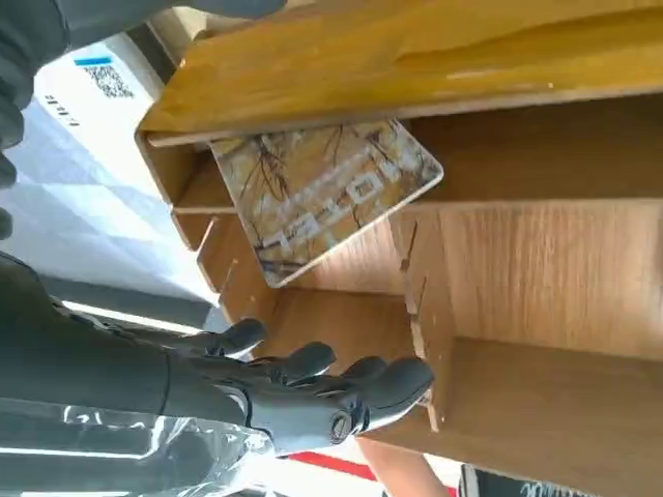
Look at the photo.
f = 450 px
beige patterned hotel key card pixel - column 324, row 198
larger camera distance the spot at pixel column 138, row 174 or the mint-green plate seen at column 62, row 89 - not found
